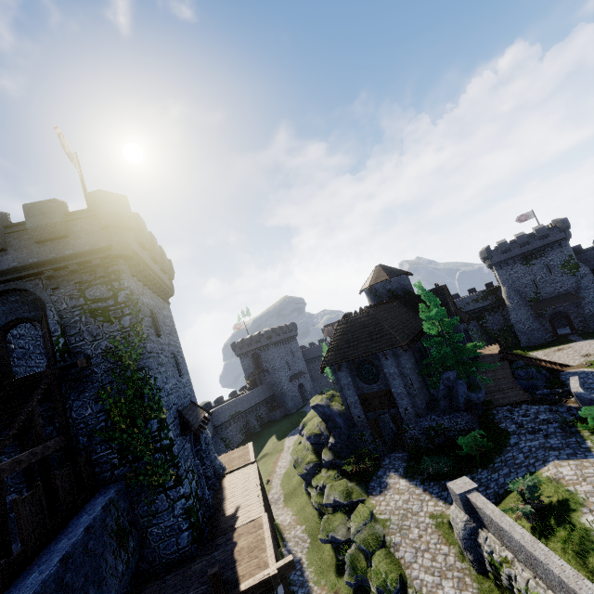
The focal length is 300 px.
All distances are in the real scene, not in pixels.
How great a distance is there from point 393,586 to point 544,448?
9.51m

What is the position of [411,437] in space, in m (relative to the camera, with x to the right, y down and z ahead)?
(8.13, 9.98, 21.08)

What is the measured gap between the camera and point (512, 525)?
10.7 meters

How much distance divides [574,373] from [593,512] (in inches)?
838

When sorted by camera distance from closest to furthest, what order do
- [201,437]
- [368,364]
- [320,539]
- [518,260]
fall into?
1. [320,539]
2. [201,437]
3. [368,364]
4. [518,260]

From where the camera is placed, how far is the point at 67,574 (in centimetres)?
745

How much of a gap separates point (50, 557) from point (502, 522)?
47.2 ft

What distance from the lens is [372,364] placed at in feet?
75.5

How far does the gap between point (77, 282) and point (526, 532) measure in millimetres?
20593

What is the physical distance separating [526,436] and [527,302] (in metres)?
40.5

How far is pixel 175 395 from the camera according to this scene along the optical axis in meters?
16.8

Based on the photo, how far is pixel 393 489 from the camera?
18.4 m

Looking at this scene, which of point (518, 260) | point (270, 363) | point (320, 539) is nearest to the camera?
point (320, 539)

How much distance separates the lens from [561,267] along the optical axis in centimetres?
4519

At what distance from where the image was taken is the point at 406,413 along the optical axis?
21.4 m

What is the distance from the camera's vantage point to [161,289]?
21.3 metres

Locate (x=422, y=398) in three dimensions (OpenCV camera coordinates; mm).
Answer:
(9302, 7517, 21969)

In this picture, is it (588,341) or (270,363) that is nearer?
(588,341)

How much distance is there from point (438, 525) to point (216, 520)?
11.2 meters

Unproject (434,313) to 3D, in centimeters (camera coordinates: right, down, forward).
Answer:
(1032, 122, 2223)

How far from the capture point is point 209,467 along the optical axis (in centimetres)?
1922

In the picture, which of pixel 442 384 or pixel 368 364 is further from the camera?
pixel 368 364

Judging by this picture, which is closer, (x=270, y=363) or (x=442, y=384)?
(x=442, y=384)
